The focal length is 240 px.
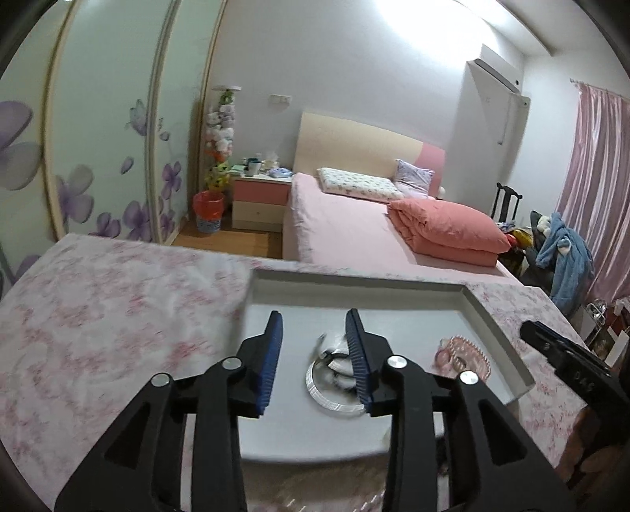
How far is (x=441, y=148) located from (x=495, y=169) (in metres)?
0.946

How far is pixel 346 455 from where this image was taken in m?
0.118

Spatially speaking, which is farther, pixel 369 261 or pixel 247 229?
pixel 247 229

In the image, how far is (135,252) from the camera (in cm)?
30.5

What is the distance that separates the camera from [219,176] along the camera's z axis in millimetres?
1826

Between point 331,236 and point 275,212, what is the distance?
0.890 metres

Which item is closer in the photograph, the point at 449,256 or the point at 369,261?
the point at 369,261

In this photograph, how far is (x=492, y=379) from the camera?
0.712 ft

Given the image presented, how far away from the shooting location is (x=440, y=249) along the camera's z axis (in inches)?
46.49

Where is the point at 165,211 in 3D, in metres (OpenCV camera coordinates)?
(-1.044, -0.314, 1.466)

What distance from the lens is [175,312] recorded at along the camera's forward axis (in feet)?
0.771

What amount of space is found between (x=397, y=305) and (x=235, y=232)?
71.07 inches

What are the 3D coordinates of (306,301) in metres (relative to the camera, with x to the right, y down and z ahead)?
(-0.010, 0.054, 0.293)

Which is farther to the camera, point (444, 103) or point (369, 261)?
point (444, 103)

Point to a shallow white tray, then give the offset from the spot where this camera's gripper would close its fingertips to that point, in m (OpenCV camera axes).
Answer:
(493, 329), offset (0.255, 0.069, 0.135)

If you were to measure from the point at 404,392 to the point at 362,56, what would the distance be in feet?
7.979

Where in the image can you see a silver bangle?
(319, 394)

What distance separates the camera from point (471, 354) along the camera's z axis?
0.237 m

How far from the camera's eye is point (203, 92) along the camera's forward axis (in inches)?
61.69
